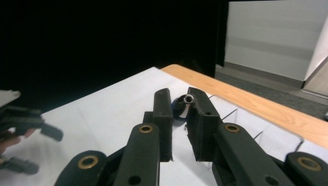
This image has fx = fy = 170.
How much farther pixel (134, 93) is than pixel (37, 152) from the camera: 15 cm.
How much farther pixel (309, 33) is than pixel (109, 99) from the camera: 71 cm.
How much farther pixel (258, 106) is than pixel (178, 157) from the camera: 11 cm.
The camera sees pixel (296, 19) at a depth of 123 cm.
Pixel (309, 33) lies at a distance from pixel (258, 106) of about 123 cm.
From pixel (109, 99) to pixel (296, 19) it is 146 cm.
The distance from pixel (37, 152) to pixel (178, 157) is 30 cm.
